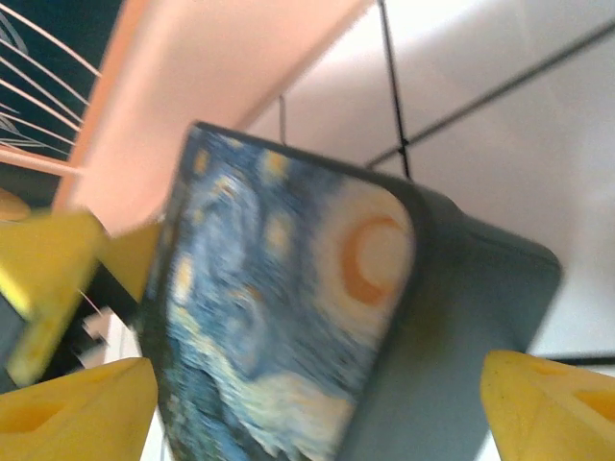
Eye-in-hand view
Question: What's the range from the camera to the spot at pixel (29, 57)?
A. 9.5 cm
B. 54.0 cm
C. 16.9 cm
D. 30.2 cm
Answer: D

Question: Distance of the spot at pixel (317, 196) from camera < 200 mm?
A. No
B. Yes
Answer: B

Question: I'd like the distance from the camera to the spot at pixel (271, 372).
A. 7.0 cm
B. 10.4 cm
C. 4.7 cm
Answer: B

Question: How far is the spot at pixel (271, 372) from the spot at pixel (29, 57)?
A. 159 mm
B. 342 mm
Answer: B

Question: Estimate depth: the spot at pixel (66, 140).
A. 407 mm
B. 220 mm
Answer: A

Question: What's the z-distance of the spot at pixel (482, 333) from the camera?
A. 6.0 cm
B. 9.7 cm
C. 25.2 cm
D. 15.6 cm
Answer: B

